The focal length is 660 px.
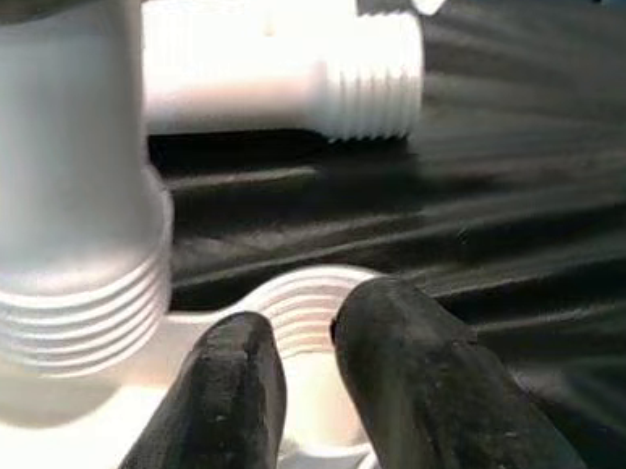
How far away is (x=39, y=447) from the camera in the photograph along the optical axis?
0.162 m

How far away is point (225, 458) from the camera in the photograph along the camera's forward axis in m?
0.064

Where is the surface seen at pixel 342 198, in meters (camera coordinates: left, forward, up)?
(-0.010, 0.245, 0.013)

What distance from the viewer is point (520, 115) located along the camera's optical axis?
28.6 centimetres

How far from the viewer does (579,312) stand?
0.690 ft

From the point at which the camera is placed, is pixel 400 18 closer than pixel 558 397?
No

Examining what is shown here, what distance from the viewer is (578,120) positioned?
28.6 centimetres

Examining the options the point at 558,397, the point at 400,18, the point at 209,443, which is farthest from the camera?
the point at 400,18

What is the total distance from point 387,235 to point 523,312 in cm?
5.1

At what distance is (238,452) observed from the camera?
0.065 metres

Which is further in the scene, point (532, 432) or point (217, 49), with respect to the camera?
point (217, 49)

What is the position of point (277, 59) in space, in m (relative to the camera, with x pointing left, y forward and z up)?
(0.013, 0.241, 0.064)

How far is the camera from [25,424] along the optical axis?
0.546 ft

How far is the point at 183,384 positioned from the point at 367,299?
1.17 inches

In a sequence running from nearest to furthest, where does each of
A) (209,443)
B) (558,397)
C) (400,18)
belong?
(209,443), (558,397), (400,18)

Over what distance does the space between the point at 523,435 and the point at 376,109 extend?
0.200 meters

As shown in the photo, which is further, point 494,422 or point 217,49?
point 217,49

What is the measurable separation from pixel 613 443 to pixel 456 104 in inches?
6.20

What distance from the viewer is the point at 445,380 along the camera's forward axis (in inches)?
2.81

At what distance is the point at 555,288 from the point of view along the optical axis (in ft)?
0.713

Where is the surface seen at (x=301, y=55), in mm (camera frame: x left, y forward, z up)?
(4, 242, 65)

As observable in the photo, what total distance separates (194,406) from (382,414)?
0.074 ft
